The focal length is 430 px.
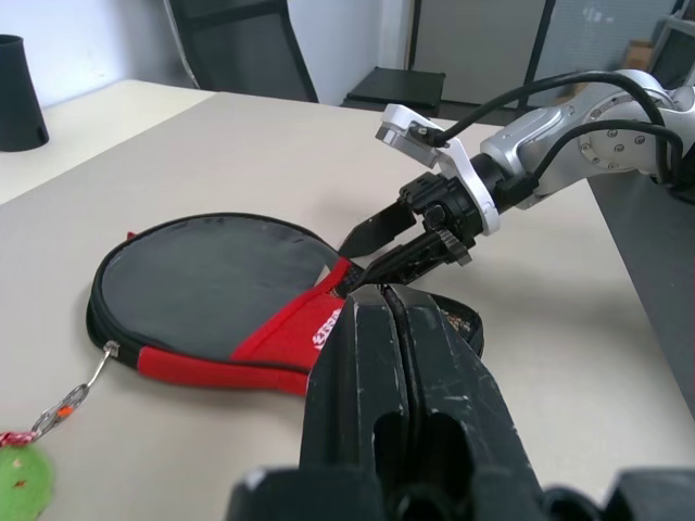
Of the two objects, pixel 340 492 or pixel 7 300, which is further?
pixel 7 300

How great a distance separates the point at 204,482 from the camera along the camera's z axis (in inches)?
8.30

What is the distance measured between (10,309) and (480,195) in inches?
13.29

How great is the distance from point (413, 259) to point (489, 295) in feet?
0.230

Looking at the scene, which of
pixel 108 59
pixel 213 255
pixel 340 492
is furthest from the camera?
pixel 108 59

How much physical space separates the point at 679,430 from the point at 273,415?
23.4 cm

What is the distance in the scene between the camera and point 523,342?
11.57 inches

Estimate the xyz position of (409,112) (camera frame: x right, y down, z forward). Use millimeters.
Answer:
(41, -102, 287)

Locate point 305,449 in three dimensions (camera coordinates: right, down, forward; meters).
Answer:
(-0.006, 0.028, 0.065)

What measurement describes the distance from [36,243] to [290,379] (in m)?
0.275

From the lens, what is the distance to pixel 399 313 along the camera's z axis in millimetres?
78

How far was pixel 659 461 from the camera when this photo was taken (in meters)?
0.230

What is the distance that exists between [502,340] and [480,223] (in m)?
0.082

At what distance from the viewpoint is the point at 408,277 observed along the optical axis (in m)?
0.315

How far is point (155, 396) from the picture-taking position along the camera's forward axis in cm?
24.7

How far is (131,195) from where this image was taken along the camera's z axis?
17.34 inches

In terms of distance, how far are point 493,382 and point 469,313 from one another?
9.34 inches

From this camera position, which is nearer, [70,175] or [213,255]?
[213,255]

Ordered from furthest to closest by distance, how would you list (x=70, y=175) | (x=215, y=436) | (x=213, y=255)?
1. (x=70, y=175)
2. (x=213, y=255)
3. (x=215, y=436)

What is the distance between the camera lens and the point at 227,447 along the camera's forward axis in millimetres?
225

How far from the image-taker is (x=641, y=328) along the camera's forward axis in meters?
0.311

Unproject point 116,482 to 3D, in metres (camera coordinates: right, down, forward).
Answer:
(-0.115, 0.109, 0.209)

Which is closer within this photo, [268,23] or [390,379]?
[390,379]
